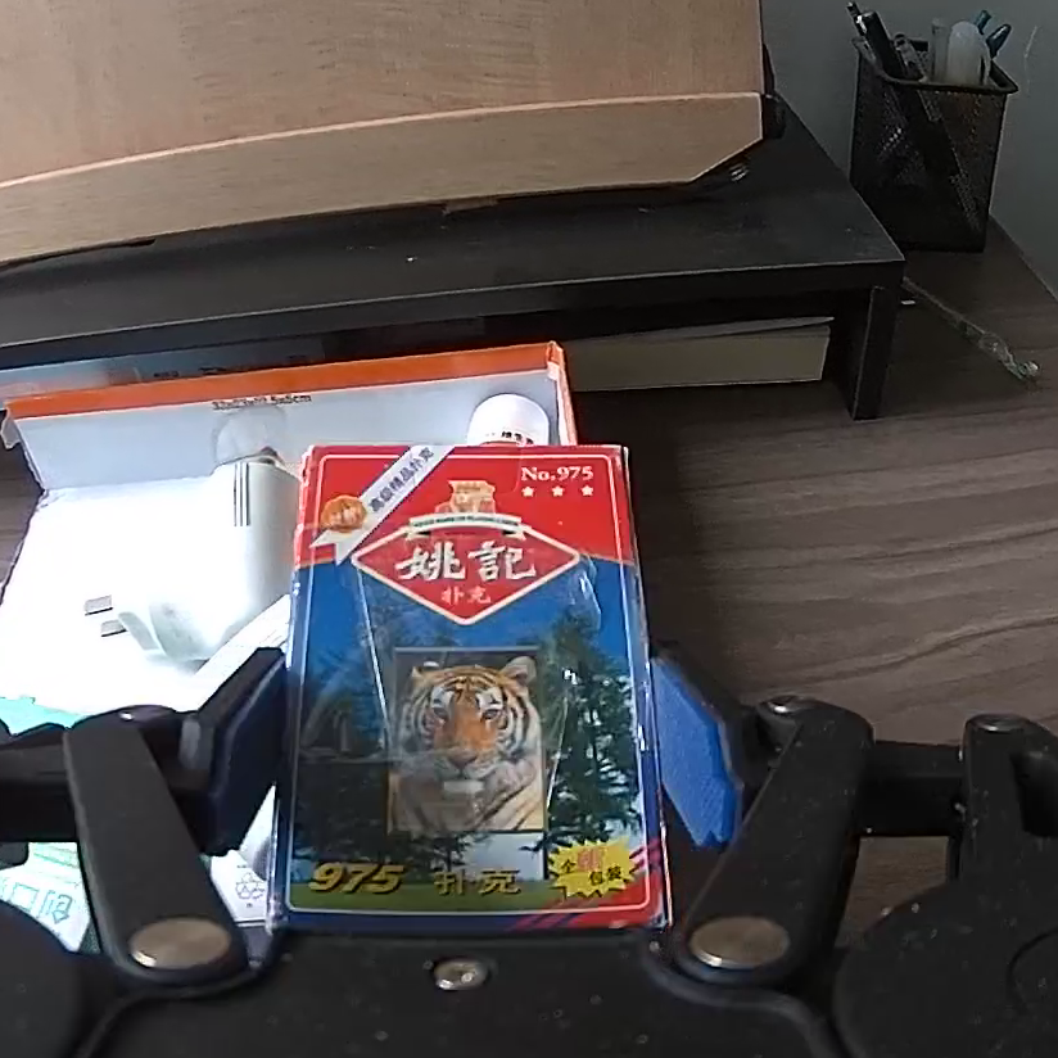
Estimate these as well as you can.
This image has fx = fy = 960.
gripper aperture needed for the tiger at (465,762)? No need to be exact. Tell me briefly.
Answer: 2 cm or so.
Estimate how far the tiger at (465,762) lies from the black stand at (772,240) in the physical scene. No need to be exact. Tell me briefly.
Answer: About 28 cm apart.
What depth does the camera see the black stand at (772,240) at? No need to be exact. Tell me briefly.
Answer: Approximately 35 cm.
